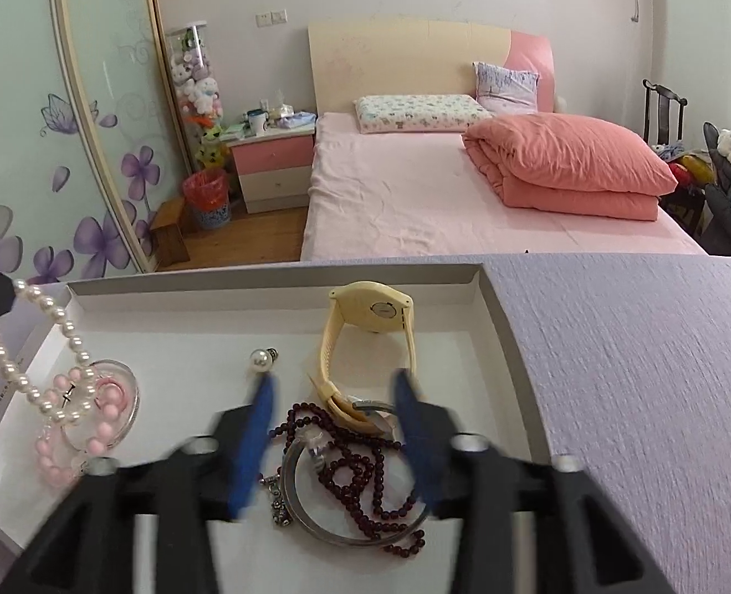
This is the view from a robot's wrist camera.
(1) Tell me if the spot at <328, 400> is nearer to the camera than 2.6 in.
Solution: no
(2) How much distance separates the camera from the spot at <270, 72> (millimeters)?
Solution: The spot at <270, 72> sits about 1581 mm away.
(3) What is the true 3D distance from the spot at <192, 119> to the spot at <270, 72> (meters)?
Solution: Looks like 0.518 m.
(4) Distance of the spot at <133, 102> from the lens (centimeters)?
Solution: Close to 119.7 cm.
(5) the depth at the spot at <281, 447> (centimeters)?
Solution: Depth: 15.1 cm.
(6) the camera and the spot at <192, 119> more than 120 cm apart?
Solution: yes
